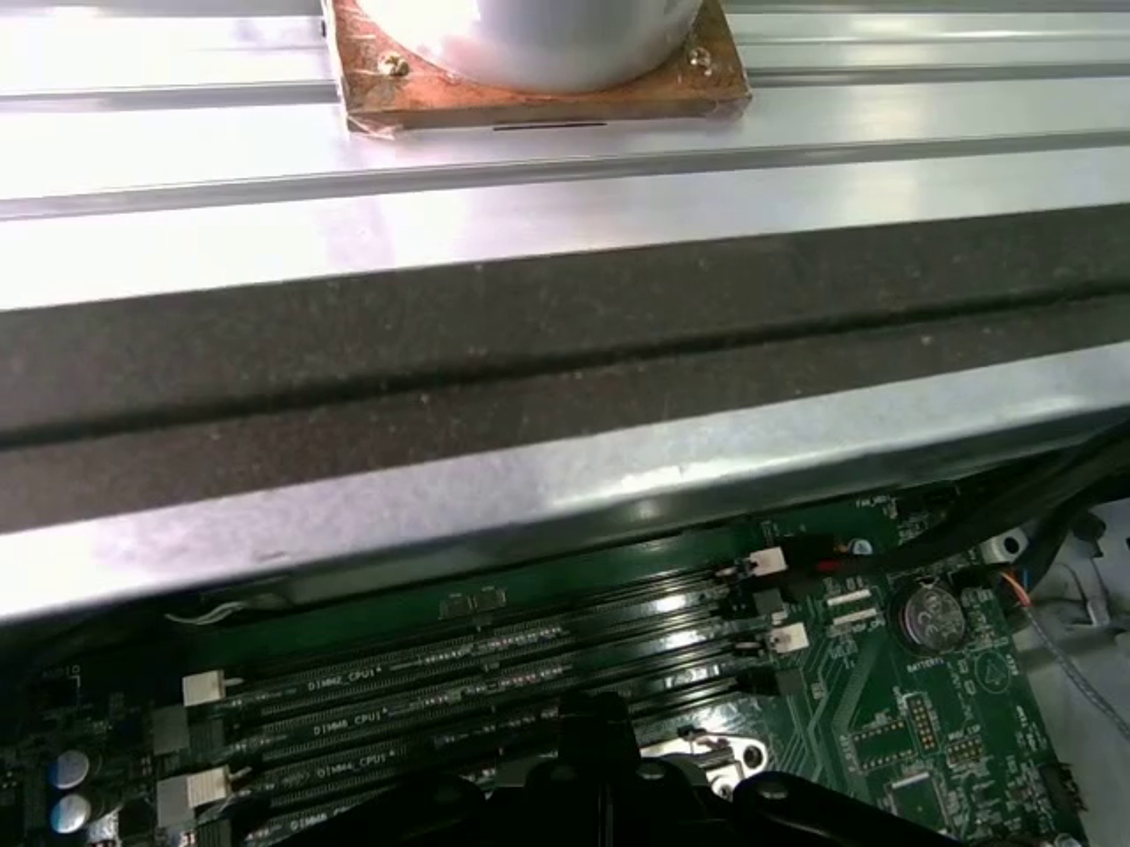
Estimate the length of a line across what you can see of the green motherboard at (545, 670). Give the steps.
Real size ≈ 26.9 cm
Edge pixels: (46, 673), (1018, 668)
Apparent size = √((1018 − 46)² + (673 − 668)²) = 972 px
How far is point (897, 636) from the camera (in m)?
0.208
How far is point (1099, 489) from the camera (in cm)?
25.1
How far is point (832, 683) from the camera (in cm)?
20.0
